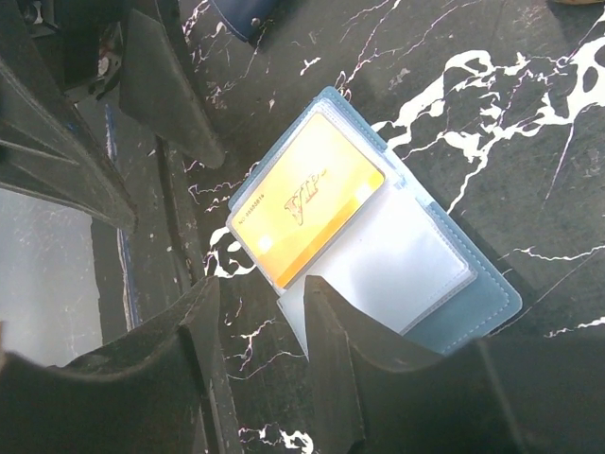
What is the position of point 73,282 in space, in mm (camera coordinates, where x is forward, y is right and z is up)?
(419, -247, -60)

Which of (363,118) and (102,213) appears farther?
(363,118)

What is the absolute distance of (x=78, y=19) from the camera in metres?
0.186

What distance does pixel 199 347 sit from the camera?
0.102 meters

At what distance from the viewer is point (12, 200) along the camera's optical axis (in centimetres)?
57.5

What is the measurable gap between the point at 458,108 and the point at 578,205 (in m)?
0.067

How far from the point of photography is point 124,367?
0.211 ft

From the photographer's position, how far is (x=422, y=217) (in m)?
0.185

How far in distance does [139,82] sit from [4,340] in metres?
0.506

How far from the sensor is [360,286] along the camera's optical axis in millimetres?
199

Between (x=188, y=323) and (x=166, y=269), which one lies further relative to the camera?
(x=166, y=269)

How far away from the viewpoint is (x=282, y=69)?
27.4cm

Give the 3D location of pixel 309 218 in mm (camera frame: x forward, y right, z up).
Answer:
(224, 3, 5)

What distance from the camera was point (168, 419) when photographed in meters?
0.070

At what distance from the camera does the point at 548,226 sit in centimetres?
17.3

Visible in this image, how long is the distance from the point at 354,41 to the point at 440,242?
5.29 inches

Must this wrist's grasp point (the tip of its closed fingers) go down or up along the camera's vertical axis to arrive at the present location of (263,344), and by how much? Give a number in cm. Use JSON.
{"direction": "down", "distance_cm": 5.4}

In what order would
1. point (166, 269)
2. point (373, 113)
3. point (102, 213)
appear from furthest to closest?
point (166, 269) → point (373, 113) → point (102, 213)

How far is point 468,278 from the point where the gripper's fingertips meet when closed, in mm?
85

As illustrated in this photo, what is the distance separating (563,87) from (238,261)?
19.7 centimetres

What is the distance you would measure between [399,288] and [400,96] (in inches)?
4.00

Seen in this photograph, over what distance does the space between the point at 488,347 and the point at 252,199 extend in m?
0.215

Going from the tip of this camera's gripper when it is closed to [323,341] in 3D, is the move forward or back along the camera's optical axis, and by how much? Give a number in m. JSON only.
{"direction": "back", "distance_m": 0.047}

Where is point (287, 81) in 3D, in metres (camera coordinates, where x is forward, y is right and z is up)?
(0.269, -0.010, 0.095)

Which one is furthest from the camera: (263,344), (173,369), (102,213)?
(263,344)

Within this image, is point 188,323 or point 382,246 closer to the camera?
point 188,323

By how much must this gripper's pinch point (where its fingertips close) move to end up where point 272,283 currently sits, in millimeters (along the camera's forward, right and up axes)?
(89, 4, -13)
